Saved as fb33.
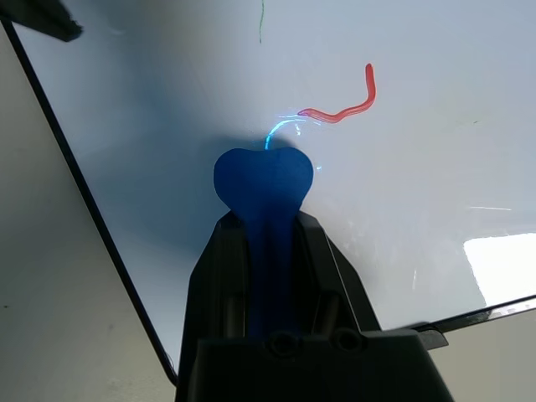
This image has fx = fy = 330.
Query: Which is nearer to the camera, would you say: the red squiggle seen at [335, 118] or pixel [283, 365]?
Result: Pixel [283, 365]
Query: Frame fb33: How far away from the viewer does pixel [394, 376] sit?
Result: 0.060m
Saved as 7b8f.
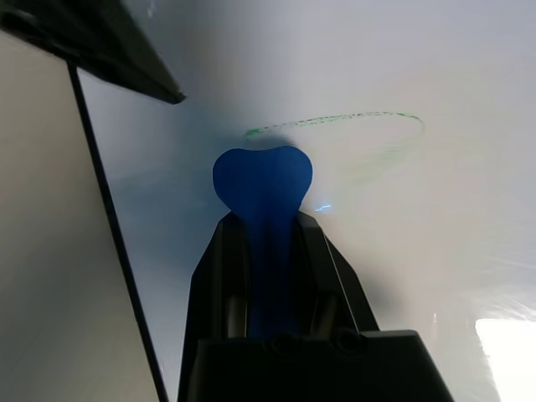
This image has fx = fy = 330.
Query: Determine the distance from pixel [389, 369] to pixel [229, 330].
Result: 0.036m
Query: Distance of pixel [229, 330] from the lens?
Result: 0.079m
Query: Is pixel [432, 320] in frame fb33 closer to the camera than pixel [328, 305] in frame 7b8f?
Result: No
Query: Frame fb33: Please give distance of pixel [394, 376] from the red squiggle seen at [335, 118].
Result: 0.103m
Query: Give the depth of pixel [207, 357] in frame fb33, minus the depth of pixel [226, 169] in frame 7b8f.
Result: -0.059m
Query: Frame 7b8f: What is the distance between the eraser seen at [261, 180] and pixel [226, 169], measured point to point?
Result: 0.013m
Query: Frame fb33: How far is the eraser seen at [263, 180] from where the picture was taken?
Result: 0.126m
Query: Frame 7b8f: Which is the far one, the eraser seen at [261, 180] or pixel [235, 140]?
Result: Pixel [235, 140]
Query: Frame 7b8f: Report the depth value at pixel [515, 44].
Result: 0.116m
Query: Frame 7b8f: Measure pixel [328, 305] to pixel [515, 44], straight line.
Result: 0.114m
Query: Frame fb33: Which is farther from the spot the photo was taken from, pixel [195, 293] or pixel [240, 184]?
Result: Pixel [240, 184]
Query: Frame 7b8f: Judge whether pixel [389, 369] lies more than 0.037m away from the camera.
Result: Yes
